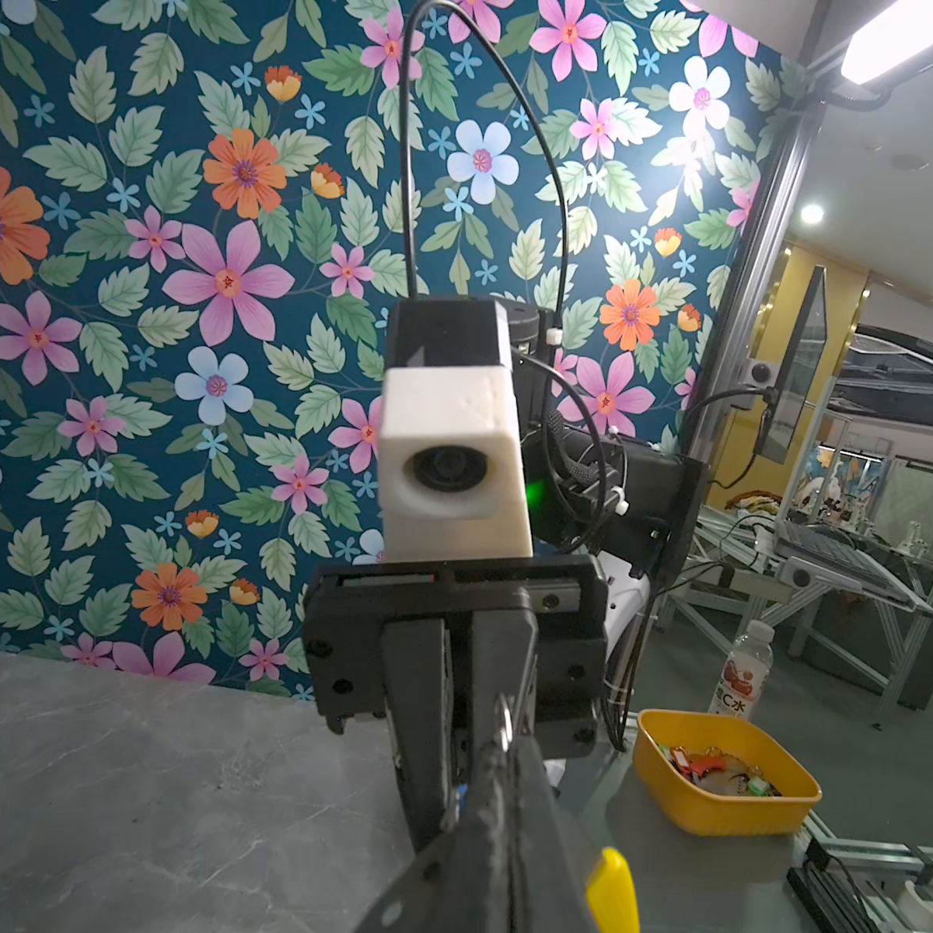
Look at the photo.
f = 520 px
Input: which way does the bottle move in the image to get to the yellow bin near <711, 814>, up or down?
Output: down
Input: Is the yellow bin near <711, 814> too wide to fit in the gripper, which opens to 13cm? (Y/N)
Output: Y
